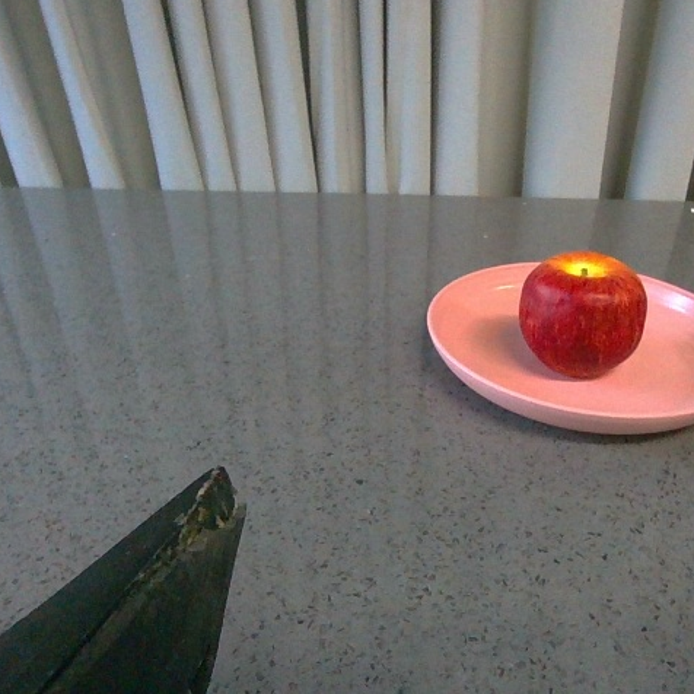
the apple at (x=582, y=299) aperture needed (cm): 6.8
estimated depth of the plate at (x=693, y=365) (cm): 35.5
